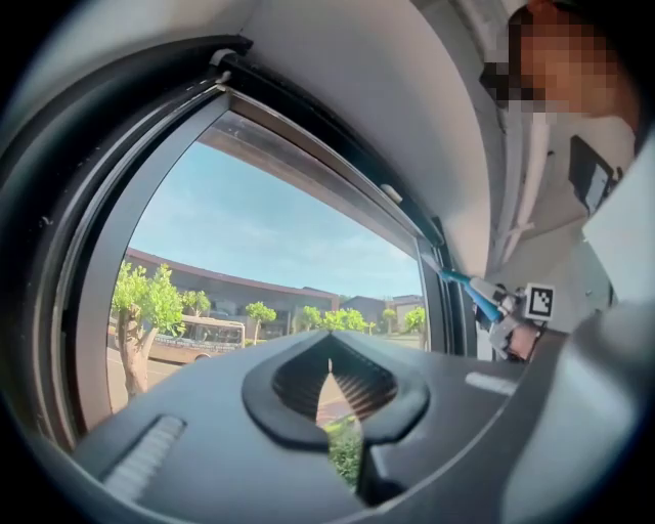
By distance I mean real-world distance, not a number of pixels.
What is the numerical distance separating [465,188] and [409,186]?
0.743 ft

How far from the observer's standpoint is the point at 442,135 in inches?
11.28

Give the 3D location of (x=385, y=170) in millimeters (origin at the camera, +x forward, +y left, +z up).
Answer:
(290, -123, 189)

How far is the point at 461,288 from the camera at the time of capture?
1.612ft

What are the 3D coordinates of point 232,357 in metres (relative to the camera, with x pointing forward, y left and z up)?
(0.063, 0.047, -0.050)

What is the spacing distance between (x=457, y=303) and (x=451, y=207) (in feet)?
1.29

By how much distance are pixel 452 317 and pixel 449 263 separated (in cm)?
21.4

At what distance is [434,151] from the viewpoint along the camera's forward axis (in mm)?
338

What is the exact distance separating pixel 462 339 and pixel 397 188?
57.6 centimetres

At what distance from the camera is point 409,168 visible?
0.41m

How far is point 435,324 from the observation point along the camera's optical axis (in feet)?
1.59

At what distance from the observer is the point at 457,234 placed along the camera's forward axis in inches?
28.22

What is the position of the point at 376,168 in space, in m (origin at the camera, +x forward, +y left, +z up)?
(0.280, -0.099, 0.185)

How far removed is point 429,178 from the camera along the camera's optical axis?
428 mm

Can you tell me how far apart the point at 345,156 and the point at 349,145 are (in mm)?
20

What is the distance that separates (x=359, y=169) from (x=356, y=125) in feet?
0.52

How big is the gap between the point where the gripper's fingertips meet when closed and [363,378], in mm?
42

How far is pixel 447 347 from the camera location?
427 millimetres

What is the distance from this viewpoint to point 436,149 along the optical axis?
330mm
